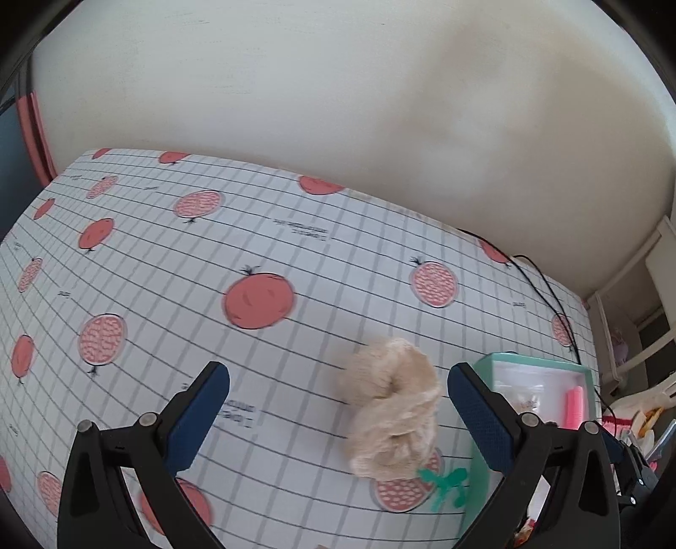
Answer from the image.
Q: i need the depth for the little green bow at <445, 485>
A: 16.9 cm from the camera.
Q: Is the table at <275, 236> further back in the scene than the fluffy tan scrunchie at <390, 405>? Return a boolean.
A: true
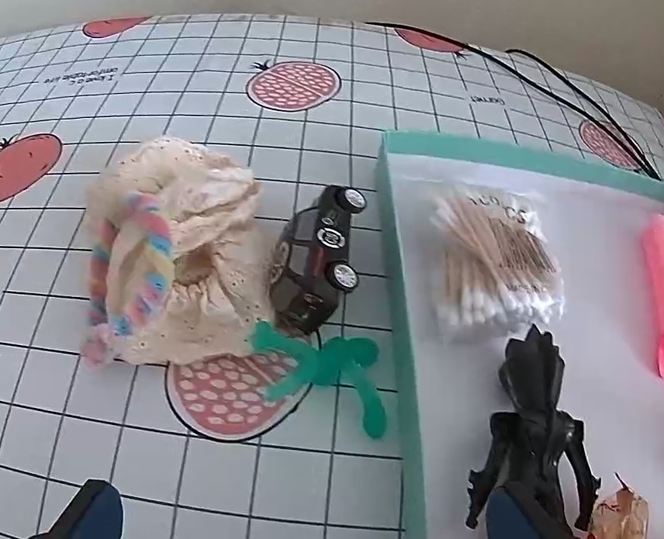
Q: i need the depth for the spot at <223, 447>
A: 17.5 cm from the camera.
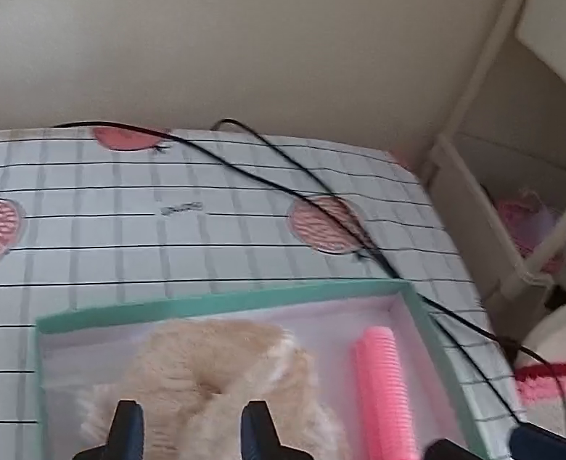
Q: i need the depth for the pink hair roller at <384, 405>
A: 22.3 cm from the camera.
